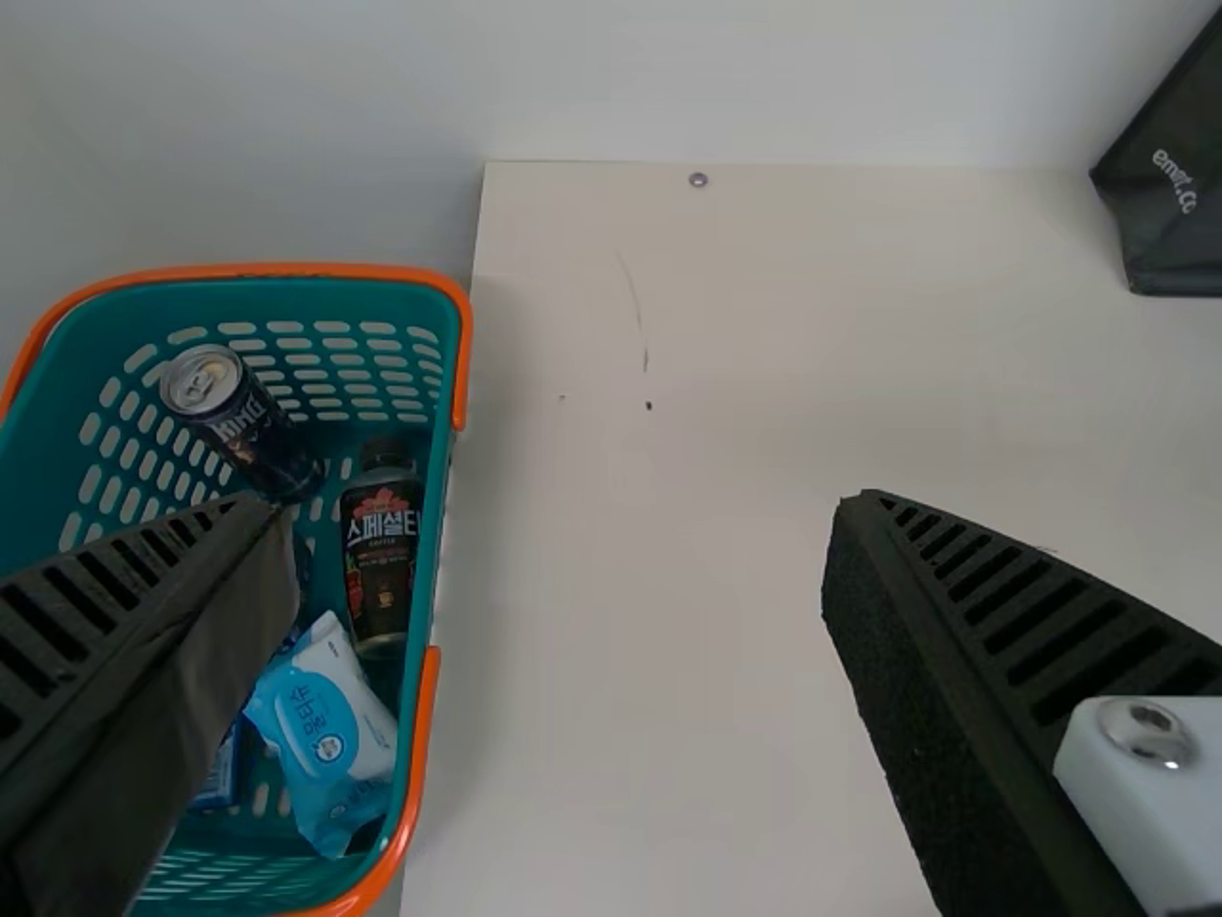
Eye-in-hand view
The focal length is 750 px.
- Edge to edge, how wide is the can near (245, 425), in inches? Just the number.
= 2
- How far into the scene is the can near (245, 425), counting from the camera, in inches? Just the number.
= 20
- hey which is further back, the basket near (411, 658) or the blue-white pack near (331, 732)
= blue-white pack
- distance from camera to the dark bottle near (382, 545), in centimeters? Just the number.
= 53
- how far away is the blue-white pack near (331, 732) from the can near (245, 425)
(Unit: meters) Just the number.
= 0.21
